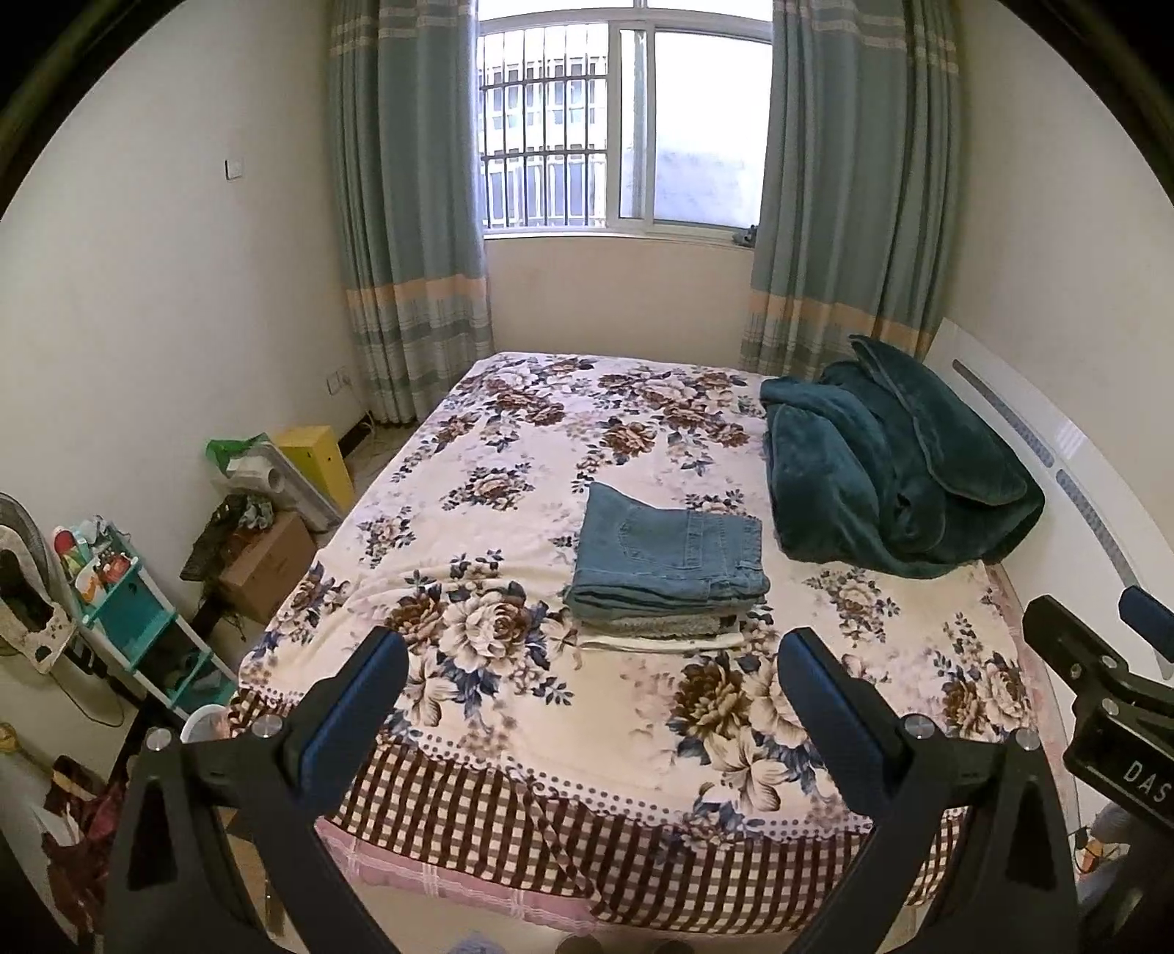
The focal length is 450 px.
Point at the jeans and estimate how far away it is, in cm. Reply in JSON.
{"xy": [646, 561], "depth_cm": 64.0}
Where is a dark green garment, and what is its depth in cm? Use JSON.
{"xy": [886, 475], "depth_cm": 84.0}
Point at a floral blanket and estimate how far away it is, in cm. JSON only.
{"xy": [654, 789], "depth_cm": 52.6}
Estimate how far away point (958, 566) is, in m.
0.84
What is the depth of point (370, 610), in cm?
76.3
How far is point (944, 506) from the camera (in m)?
0.75
